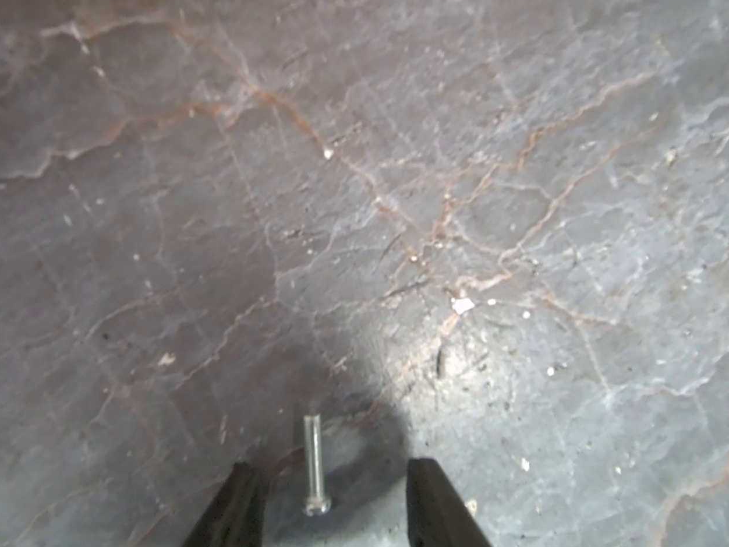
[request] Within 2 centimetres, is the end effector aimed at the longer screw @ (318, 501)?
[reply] yes
